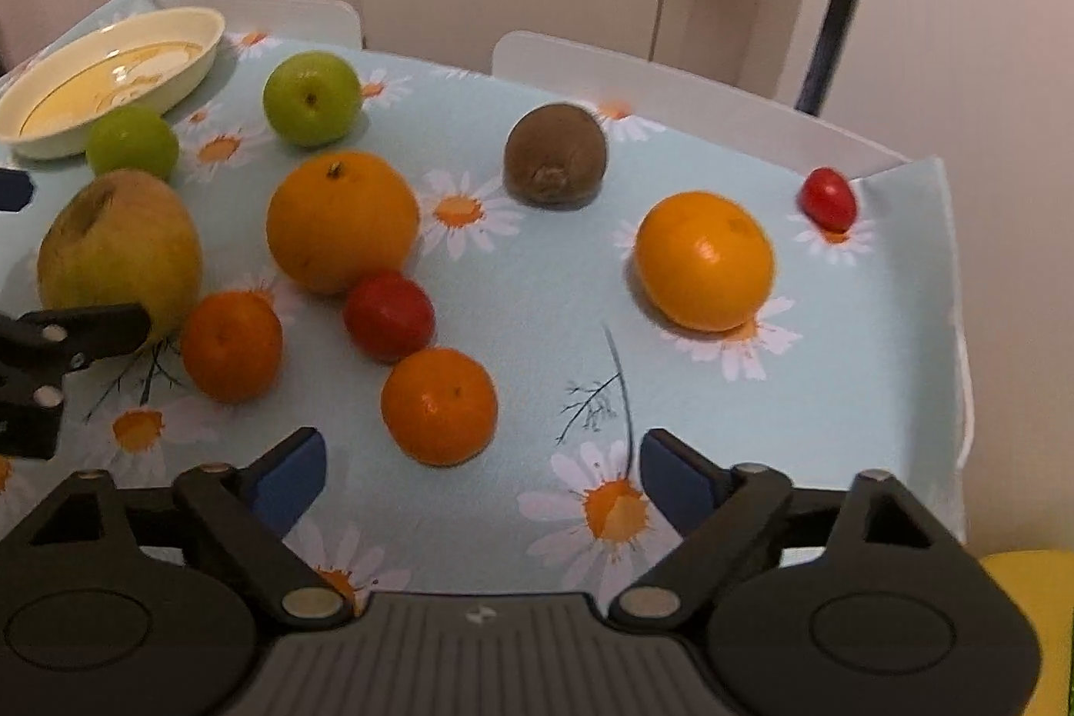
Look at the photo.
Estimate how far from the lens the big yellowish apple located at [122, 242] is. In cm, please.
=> approximately 17.0 centimeters
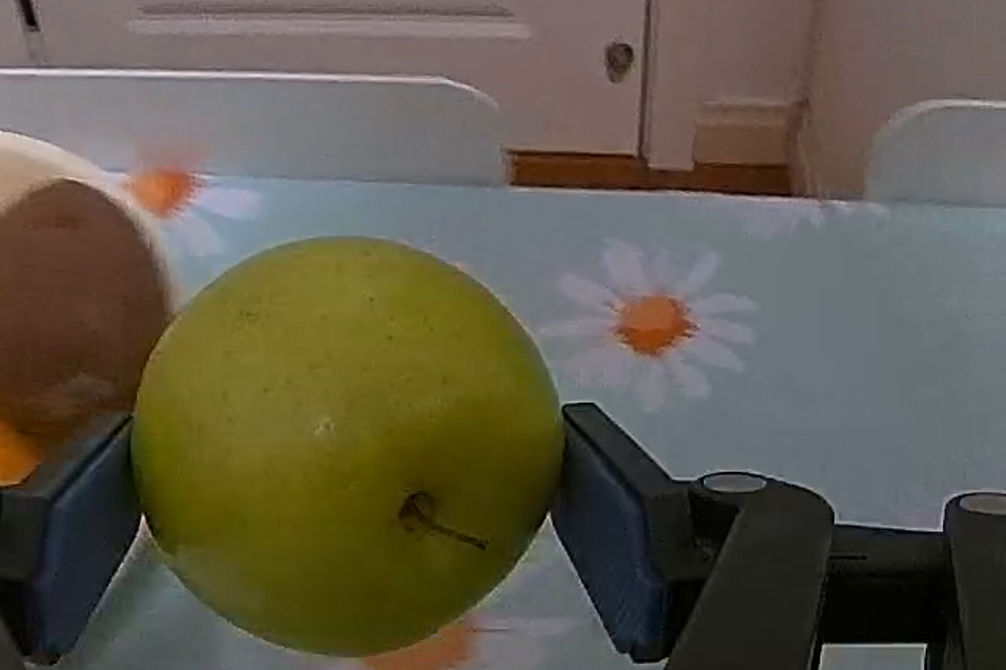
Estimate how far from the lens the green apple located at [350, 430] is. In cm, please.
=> approximately 12.4 centimeters
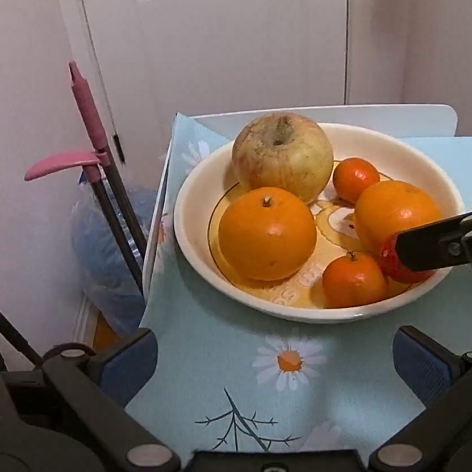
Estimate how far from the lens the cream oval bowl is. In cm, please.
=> approximately 31.5 centimeters
